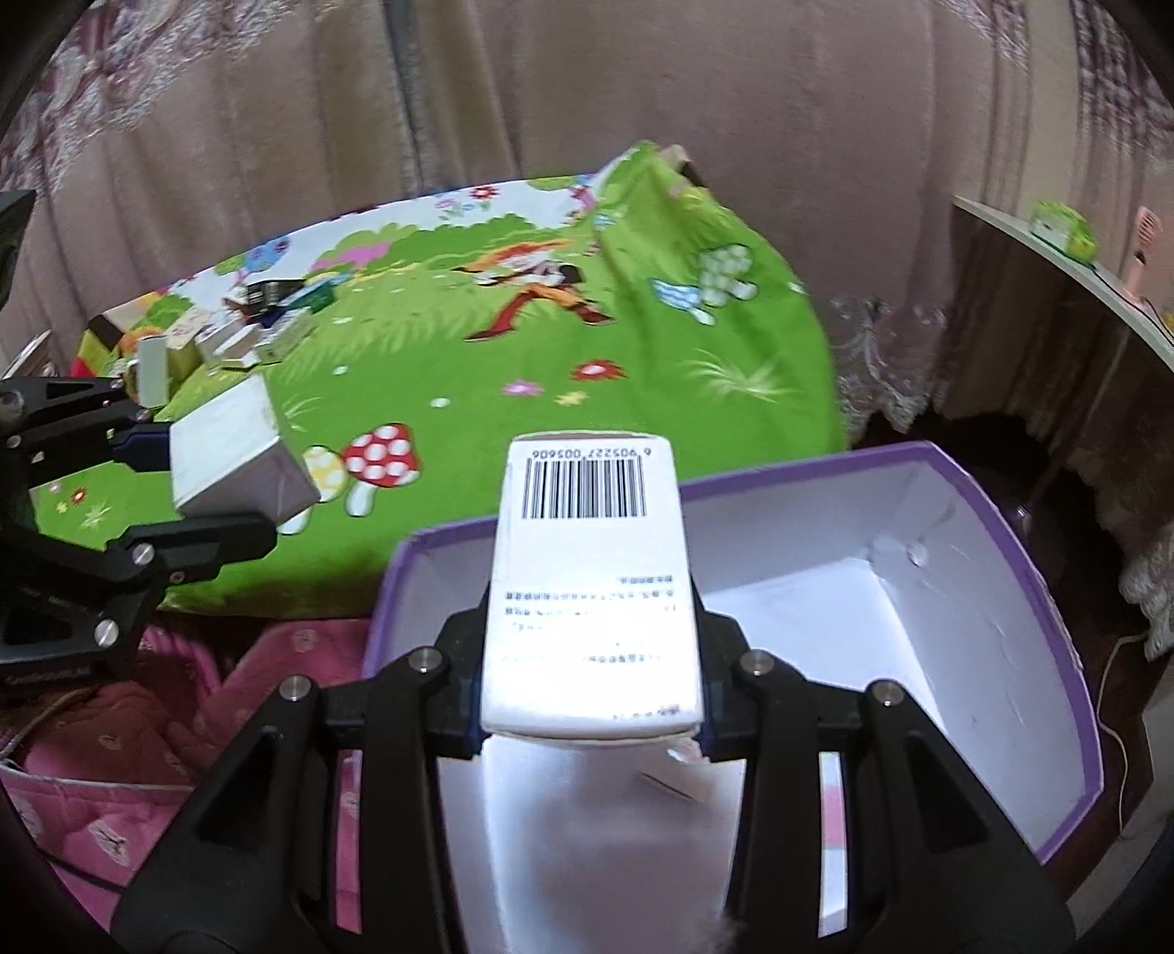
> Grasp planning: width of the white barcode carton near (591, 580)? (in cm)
4.0
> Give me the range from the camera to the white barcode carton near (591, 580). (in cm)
8.6
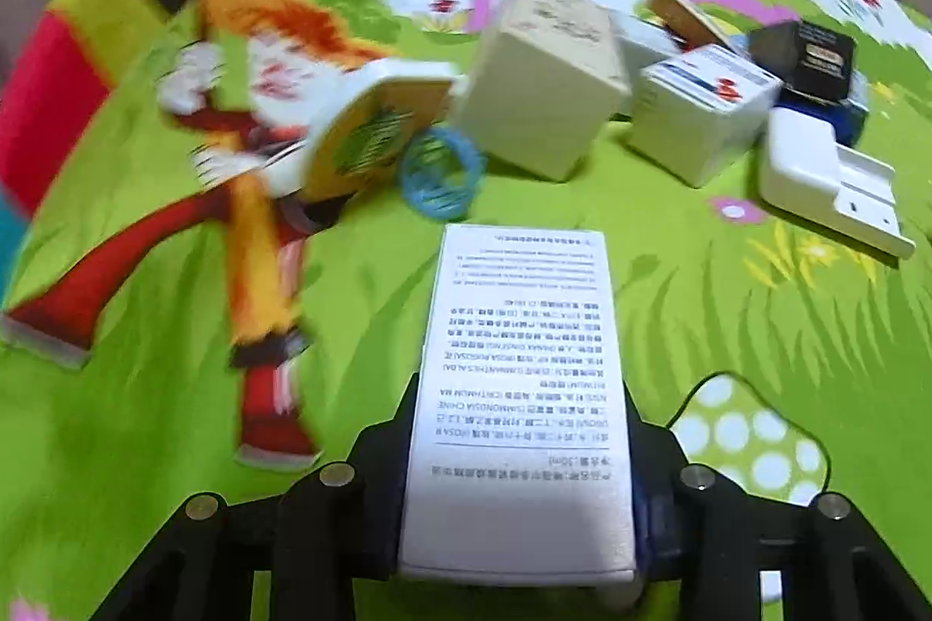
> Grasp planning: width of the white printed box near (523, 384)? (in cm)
4.0
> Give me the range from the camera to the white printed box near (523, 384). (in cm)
9.1
